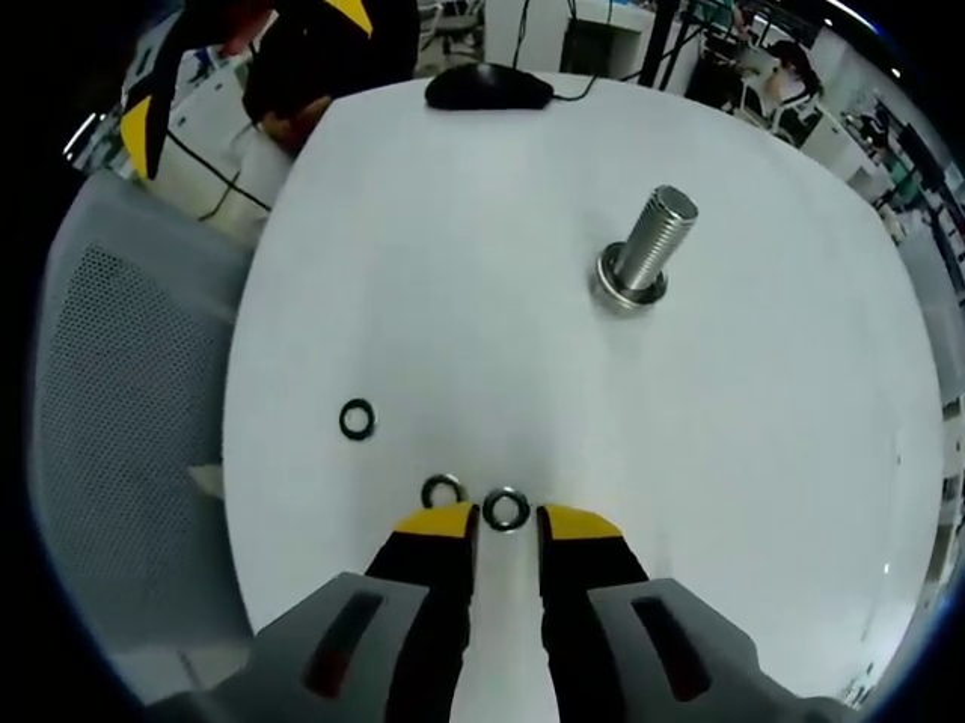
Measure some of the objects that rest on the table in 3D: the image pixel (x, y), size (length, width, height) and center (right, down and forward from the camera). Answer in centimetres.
silver metal bolt: [629, 276], [3.3, 2.6, 6.7], [6.4, -4.1, 11.8] cm

